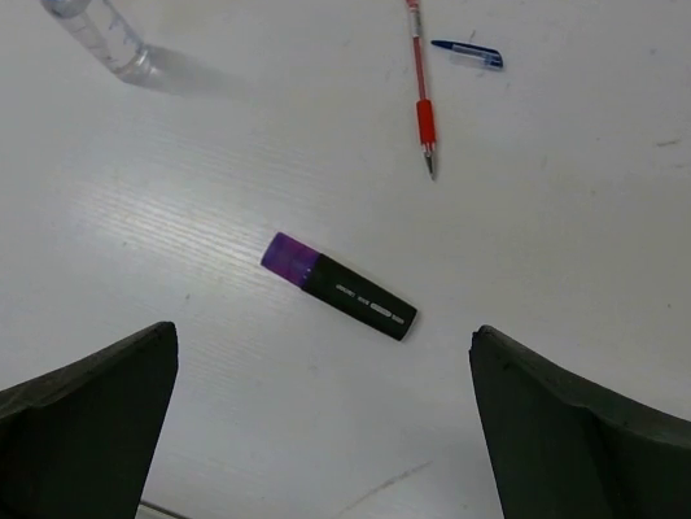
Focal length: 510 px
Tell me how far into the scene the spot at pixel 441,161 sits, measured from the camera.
It's roughly 34.6 cm from the lens.
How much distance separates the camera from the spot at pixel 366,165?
About 35.0 cm.
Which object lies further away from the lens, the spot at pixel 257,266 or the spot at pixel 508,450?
It would be the spot at pixel 257,266.
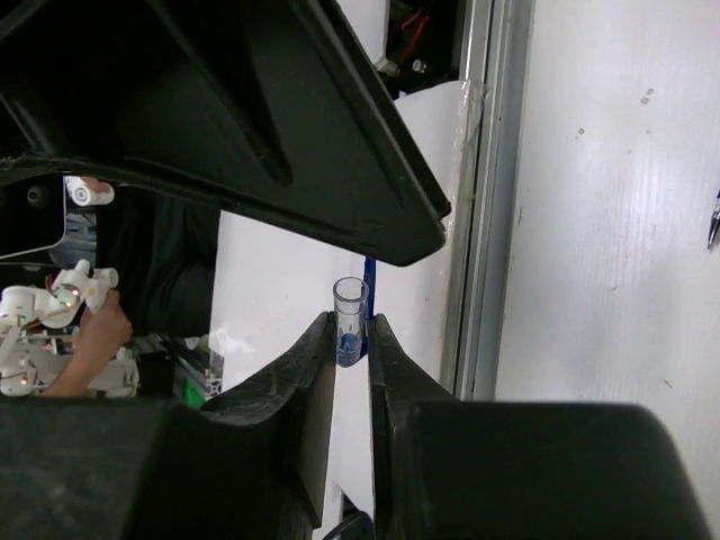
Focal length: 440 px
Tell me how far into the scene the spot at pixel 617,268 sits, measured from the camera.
It's roughly 26.4 cm from the lens.
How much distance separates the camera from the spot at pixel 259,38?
About 8.4 cm.
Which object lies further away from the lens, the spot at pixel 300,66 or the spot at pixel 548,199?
It would be the spot at pixel 548,199.
